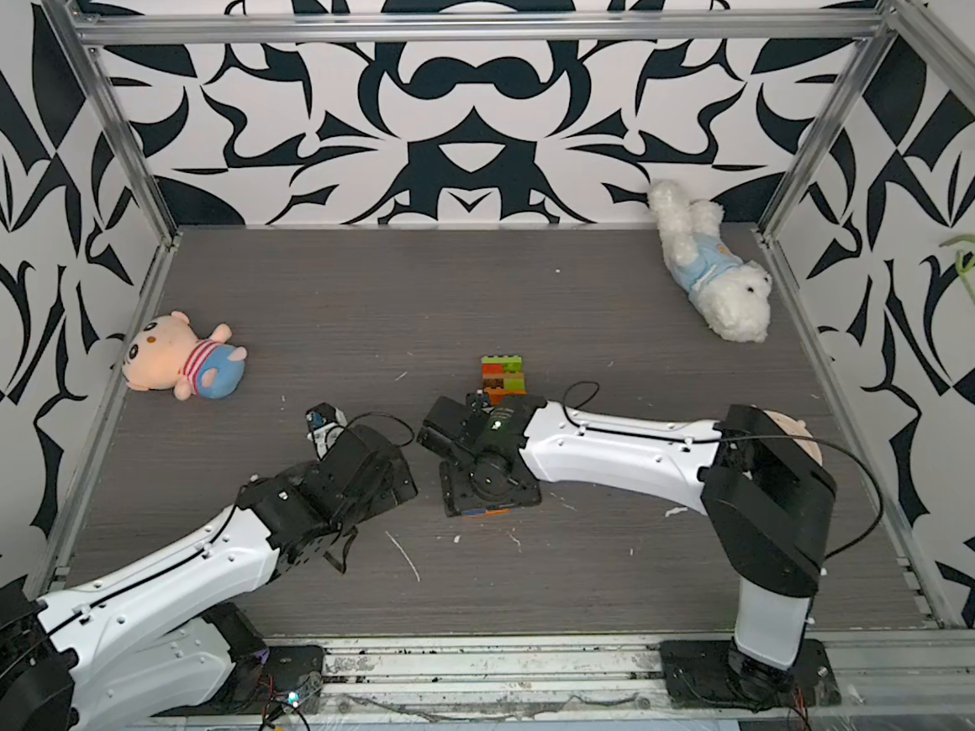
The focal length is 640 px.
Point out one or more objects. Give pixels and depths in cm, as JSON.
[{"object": "white plush dog blue shirt", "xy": [731, 291], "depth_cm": 102.0}, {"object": "pink plush pig toy", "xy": [162, 351], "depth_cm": 94.9}, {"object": "green plastic hoop", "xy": [964, 260], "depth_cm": 80.4}]
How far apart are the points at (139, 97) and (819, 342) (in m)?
1.24
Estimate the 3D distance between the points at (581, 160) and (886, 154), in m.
0.47
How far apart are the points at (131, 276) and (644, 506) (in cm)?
94.8
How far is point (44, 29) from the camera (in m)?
0.92
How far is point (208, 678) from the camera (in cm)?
61.0
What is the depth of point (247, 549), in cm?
54.1
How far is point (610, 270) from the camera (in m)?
1.18
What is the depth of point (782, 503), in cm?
49.9
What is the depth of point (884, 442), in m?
0.96
